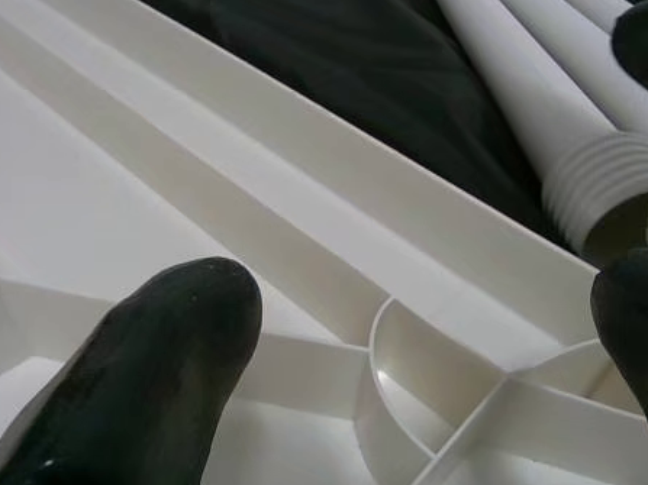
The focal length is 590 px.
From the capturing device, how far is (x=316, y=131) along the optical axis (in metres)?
0.240

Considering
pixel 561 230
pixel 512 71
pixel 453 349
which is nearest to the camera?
pixel 453 349

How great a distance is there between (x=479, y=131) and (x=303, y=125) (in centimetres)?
9.8

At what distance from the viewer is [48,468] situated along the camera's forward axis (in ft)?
0.188

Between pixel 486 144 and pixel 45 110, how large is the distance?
0.200 m

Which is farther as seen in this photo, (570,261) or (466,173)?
(466,173)

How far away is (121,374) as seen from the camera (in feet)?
0.221

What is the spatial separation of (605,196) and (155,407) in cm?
18.3

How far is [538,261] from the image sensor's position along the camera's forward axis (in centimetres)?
19.2

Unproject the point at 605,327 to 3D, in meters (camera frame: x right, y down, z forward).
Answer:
(0.045, 0.014, 0.092)

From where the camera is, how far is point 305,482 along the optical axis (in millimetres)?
150

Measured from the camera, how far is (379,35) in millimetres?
363

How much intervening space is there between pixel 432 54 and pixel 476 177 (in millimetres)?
121

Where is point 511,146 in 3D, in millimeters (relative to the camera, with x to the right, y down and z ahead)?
(91, -47, 283)

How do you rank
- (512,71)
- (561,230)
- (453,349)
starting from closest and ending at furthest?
(453,349), (561,230), (512,71)

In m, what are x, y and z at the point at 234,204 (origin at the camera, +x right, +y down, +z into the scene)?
(-0.031, -0.013, 0.218)

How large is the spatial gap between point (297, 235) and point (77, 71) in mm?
135

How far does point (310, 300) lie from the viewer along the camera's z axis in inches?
7.80

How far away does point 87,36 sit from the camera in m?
0.311

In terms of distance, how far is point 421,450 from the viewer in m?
0.147

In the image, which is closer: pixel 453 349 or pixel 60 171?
pixel 453 349

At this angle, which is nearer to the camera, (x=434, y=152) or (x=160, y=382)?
(x=160, y=382)

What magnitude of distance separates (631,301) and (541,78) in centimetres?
22.7
